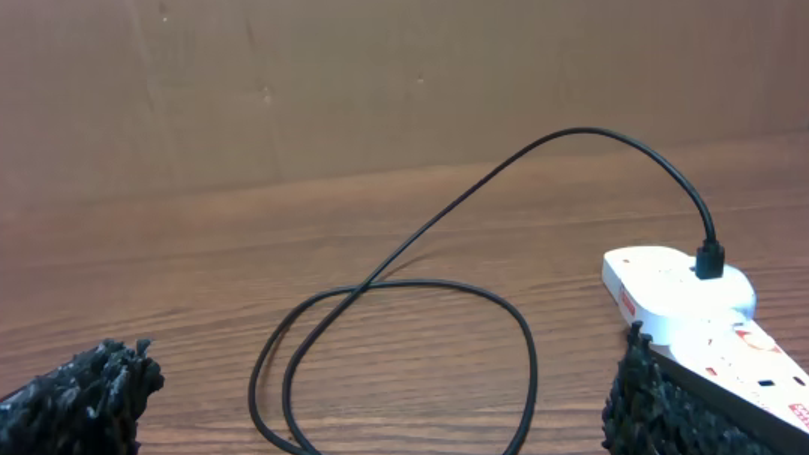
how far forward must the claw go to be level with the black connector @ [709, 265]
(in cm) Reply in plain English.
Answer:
For the fingertips to be even with the black connector @ [709, 265], the arm must advance 16.9 cm.
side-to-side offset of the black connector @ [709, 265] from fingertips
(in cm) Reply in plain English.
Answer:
The lateral move that lines the hand up with the black connector @ [709, 265] is 19.0 cm right.
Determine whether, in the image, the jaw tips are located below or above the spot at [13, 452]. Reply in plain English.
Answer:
In the image, the jaw tips are above the spot at [13, 452].
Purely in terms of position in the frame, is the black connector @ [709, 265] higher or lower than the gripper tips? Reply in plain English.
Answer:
In the frame, the black connector @ [709, 265] appears higher than the gripper tips.
